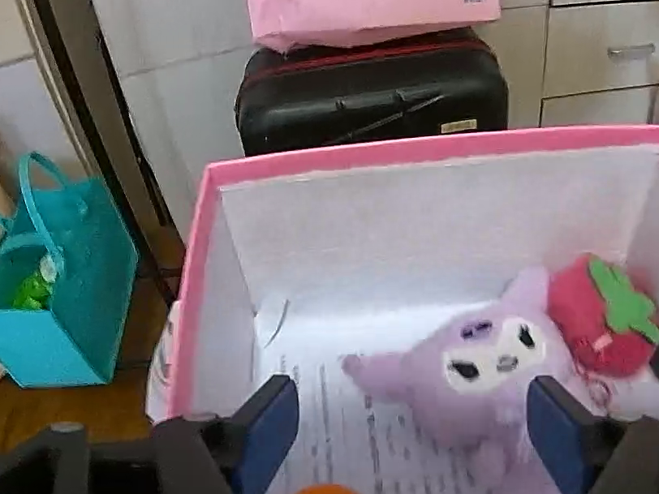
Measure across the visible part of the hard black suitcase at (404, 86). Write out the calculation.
True size ≈ 34.5 cm
Edges: (236, 104), (501, 77)
Size in the image = √((501 - 236)² + (104 - 77)²) = 266 px
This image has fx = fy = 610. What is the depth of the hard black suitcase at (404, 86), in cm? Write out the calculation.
Distance from the camera = focal length · true size / size in the image = 610 · 34.5 / 266 = 79.1 cm
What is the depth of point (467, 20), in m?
0.720
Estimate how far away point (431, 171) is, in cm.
25.0
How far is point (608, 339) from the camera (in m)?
0.262
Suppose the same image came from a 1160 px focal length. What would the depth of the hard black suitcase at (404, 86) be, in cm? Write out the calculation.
Distance from the camera = focal length · true size / size in the image = 1160 · 34.5 / 266 = 150.5 cm
